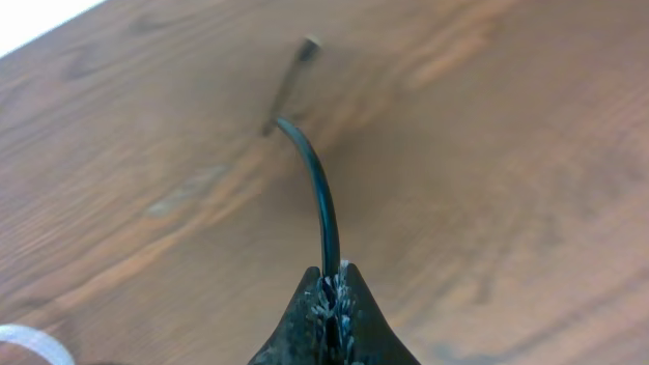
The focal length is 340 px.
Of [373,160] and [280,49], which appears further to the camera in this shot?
[280,49]

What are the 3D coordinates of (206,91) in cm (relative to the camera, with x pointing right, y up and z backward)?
(-12.5, 9.6, -35.5)

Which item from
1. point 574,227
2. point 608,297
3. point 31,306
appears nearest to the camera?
point 608,297

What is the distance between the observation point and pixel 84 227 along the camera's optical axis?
313 mm

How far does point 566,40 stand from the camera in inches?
12.91

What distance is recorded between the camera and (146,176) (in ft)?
1.066

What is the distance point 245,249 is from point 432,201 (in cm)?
16.5

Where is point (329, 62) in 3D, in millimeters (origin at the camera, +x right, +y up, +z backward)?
(5, 125, -351)

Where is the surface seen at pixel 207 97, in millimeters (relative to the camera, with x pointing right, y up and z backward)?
(-122, 89, -352)

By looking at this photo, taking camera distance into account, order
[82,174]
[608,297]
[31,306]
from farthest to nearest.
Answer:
[82,174] > [31,306] > [608,297]

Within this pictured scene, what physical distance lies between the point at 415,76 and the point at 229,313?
10.86 inches

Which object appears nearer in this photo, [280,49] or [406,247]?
[406,247]

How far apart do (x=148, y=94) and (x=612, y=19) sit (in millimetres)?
483

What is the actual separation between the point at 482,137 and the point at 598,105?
0.357 feet

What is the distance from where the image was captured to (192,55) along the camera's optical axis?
37.6 cm

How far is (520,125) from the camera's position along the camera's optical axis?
301 millimetres

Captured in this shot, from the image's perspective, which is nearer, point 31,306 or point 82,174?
point 31,306

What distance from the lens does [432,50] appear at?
34.2cm

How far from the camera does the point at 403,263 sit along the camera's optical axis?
0.883ft

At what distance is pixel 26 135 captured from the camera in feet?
1.183

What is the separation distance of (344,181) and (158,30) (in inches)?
11.74

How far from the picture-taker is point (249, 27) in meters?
0.382

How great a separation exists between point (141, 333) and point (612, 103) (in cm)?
45.2
